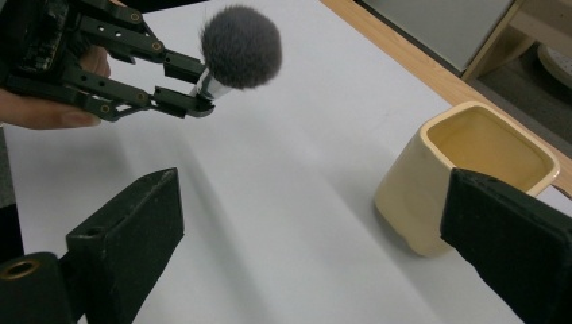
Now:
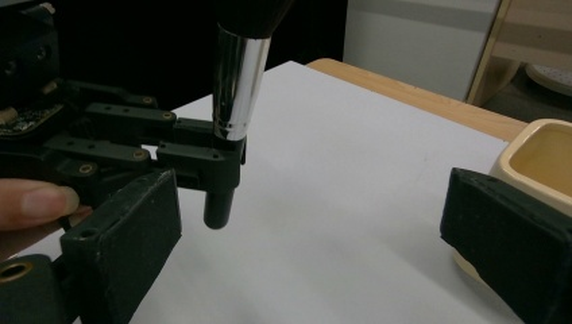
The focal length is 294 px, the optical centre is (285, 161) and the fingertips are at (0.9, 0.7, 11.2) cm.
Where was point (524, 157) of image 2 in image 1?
[447, 131]
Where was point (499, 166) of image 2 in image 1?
[419, 134]
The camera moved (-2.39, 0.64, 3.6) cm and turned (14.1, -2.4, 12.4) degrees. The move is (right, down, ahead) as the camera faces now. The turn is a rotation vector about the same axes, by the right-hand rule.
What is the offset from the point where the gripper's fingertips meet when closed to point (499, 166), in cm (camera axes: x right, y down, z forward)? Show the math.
In image 1: (419, 134)
Lens distortion: small
Without the rotation = (419, 134) rotated by (-14.1, 2.4, -12.4) degrees = (432, 176)
Parallax in x = 432 − 499 = -67 px
Pixels from centre = 432 − 285 = 147 px
Depth = (focal length × move right − pixels from centre × move ahead) / parallax = (294 × (-2.39) − 147 × 3.6) / (-67) = (-702.66 − 529.2) / (-67) = -1231.86 / (-67) = 18.4 cm
Right of the camera ≈ 13.6 cm
Down from the camera ≈ 0.3 cm
Offset = (right, down, depth) − fingertips = (13.6, 0.3, 18.4) − (0.9, 0.7, 11.2) = (12.7, -0.4, 7.2) cm
Between the fingers? no
